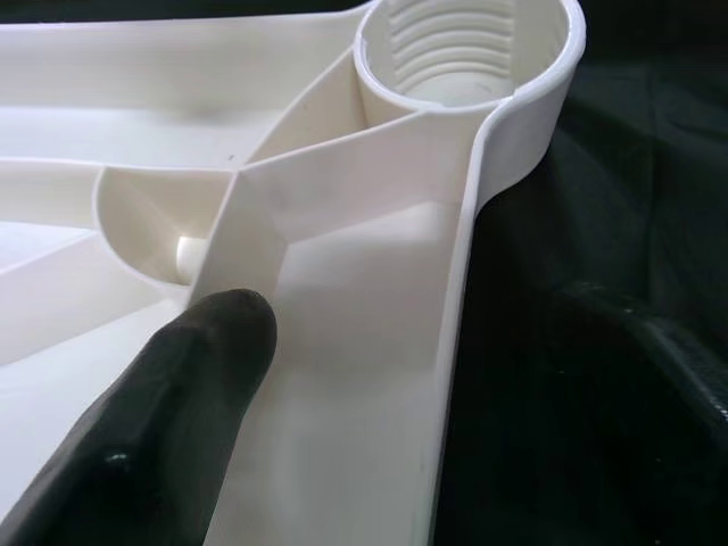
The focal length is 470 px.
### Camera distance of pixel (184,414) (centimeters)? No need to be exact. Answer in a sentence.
Pixel (184,414) sits 6 centimeters from the camera.

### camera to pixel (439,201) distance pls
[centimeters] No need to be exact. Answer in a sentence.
The camera is separated from pixel (439,201) by 14 centimeters.

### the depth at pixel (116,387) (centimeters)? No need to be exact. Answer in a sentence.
The depth of pixel (116,387) is 6 centimeters.

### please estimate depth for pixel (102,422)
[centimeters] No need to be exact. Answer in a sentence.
Pixel (102,422) is at a depth of 6 centimeters.

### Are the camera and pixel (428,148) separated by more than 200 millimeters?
No.

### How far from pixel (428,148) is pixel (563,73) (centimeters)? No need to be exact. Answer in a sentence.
Pixel (428,148) lies at a distance from pixel (563,73) of about 4 centimeters.

